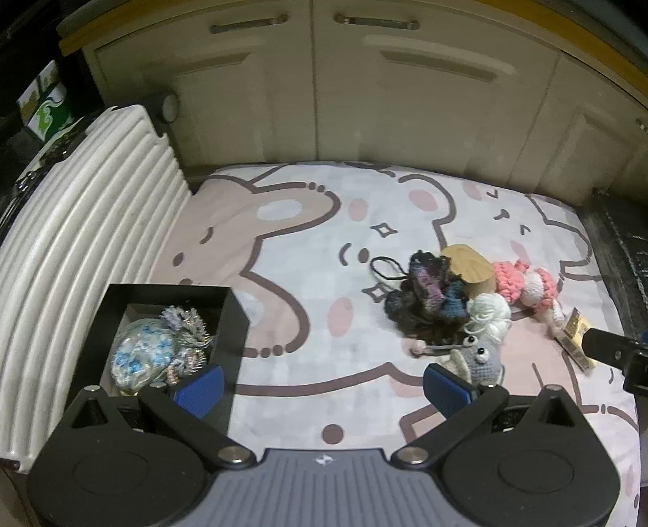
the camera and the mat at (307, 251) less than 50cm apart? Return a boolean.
True
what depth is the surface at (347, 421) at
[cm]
28.0cm
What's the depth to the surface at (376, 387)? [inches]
11.7in
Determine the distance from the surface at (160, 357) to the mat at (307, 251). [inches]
8.7in
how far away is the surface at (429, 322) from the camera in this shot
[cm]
30.5cm
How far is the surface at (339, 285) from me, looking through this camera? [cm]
35.9cm
